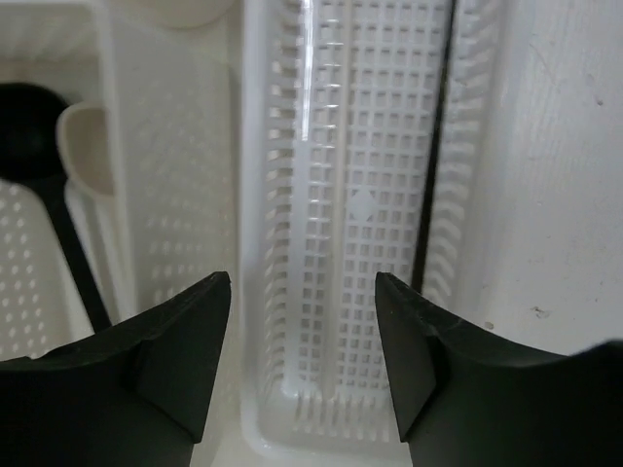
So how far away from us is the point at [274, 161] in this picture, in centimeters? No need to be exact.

about 19cm

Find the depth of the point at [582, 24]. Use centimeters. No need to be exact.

about 17cm

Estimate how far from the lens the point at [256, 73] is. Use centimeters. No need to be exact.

about 16cm

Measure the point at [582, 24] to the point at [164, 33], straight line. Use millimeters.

about 193mm

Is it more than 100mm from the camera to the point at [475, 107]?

yes

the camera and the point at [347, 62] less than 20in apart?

yes

